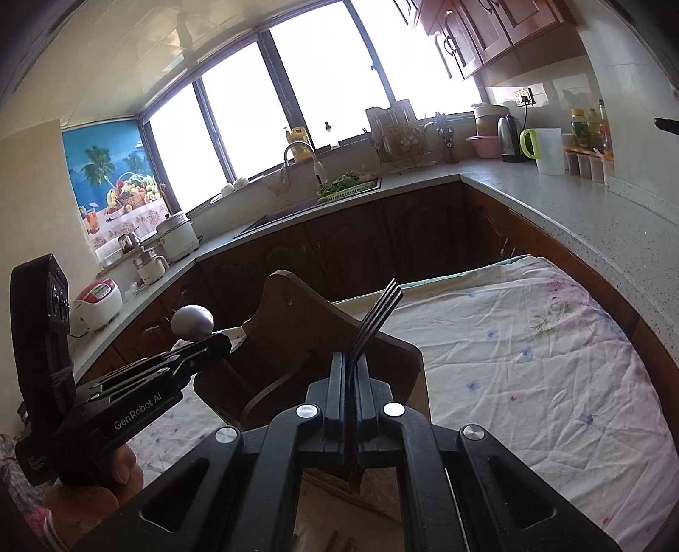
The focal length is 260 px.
Of the two, the surface at [123, 332] and the surface at [272, 248], which is closest to the camera? the surface at [123, 332]
Range to the surface at [434, 383]? about 25 centimeters
Length of the straight line joining the surface at [502, 251] and the surface at [180, 150]? about 238 centimeters
quick check: the surface at [180, 150] or the surface at [502, 251] closer to cam? the surface at [502, 251]
